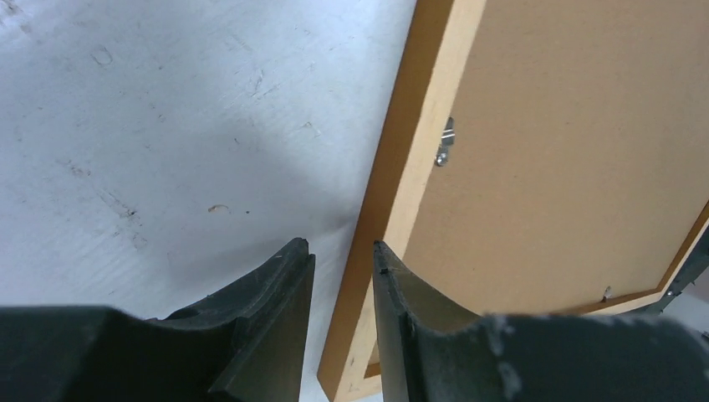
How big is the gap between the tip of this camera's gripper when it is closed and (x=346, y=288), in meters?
0.034

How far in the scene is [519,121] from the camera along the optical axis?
0.186 m

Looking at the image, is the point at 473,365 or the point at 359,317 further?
the point at 359,317

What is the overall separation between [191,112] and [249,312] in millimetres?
71

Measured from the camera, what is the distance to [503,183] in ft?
0.658

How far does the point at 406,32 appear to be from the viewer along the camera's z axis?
0.452 ft

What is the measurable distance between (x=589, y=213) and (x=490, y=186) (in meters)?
0.125

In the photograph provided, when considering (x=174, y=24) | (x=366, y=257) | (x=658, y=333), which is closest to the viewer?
(x=658, y=333)

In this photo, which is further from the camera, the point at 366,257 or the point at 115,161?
the point at 366,257

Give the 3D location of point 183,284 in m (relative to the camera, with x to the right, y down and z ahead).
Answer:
(-0.064, 0.030, 0.137)

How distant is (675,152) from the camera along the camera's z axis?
0.976 feet

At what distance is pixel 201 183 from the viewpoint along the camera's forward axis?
124 millimetres

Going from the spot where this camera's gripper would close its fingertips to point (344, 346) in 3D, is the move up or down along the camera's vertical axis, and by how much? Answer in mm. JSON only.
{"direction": "down", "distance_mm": 52}

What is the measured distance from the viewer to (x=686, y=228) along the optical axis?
399 mm

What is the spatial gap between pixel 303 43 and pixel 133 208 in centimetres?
7.8

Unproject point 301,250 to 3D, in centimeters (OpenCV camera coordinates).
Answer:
(-1.8, 1.6, 12.7)

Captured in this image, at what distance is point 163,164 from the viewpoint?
11.6 centimetres

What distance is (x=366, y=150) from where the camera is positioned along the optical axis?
0.500 feet

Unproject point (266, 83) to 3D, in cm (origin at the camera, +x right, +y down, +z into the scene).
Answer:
(-2.9, -4.1, 12.1)

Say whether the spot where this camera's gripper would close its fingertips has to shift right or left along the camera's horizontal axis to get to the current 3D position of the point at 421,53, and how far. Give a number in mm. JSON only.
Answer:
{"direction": "right", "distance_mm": 31}

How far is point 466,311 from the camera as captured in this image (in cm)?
8.0

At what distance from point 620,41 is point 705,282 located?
0.614m

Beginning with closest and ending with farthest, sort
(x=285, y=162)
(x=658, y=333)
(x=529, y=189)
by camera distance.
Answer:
(x=658, y=333) → (x=285, y=162) → (x=529, y=189)

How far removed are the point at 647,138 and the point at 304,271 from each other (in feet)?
0.927

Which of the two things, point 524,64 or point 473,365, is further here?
point 524,64

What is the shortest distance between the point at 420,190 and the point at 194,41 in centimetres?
9.8

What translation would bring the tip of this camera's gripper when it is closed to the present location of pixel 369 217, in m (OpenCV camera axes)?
(0.013, -0.012, 0.011)
